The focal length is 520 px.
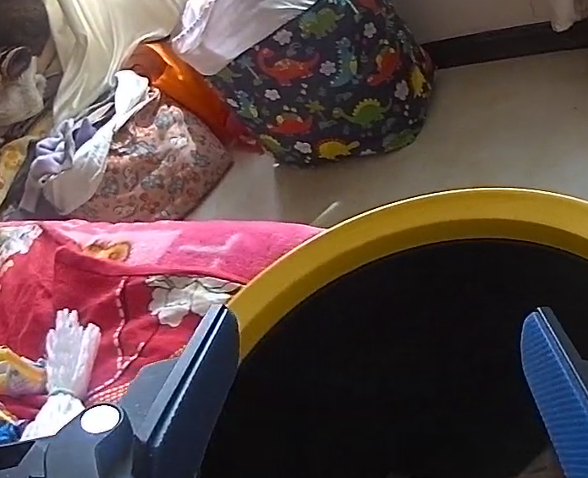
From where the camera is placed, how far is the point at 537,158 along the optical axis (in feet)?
3.338

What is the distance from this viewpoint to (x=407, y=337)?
0.312 m

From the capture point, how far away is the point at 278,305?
0.295 meters

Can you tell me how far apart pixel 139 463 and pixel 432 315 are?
0.249 m

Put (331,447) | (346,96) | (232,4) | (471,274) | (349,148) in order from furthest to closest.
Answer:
1. (349,148)
2. (346,96)
3. (232,4)
4. (331,447)
5. (471,274)

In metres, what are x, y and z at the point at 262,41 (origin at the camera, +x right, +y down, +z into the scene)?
(-0.079, -0.434, 1.099)

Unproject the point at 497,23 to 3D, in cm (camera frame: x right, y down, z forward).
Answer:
(55.0, -59.5, 126.5)

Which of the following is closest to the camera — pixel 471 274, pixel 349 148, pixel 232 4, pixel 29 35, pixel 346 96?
pixel 471 274

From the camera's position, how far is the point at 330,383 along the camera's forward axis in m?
0.316

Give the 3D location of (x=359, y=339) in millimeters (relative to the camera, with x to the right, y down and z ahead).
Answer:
(39, 62, 311)

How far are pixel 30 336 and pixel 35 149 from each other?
4.322 feet

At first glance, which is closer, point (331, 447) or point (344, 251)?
point (344, 251)

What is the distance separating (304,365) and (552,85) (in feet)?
3.797

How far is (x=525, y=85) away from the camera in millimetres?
1208

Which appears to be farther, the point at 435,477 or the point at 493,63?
the point at 493,63

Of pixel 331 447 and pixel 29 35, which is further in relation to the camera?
pixel 29 35

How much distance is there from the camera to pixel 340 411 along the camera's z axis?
12.90 inches

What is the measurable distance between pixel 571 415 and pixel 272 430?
23.9 cm

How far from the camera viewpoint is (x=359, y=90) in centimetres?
118.3

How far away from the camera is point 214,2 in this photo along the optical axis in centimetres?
107.9

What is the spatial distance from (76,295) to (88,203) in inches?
43.35

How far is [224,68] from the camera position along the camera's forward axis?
3.938ft

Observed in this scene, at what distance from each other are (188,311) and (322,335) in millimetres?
103
